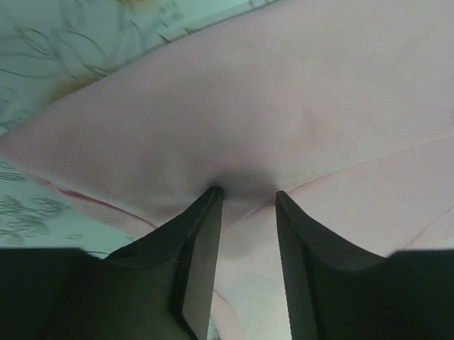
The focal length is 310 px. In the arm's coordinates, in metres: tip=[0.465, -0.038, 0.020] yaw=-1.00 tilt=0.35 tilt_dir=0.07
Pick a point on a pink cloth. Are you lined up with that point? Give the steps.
Pink cloth: pixel (319, 107)
Going straight down, the gripper lands at: (245, 191)
Gap right in the image ≈ 0.032 m
Gap up in the image ≈ 0.042 m
Image right, in the arm's axes = (cos(yaw), sin(yaw)) = (cos(-1.00), sin(-1.00)) = (0.540, -0.841)
Image up, in the arm's axes = (-sin(yaw), cos(yaw)) = (0.841, 0.540)
Move = gap right * image right + gap up * image up = 0.032 * (0.540, -0.841) + 0.042 * (0.841, 0.540) = (0.053, -0.004) m
Goal = tip + move = (0.465, -0.038) + (0.053, -0.004) = (0.518, -0.042) m
Length of the move = sqrt(0.053^2 + (-0.004)^2) = 0.053 m
Lined up (within 0.02 m)? 0.053 >= 0.02, so no
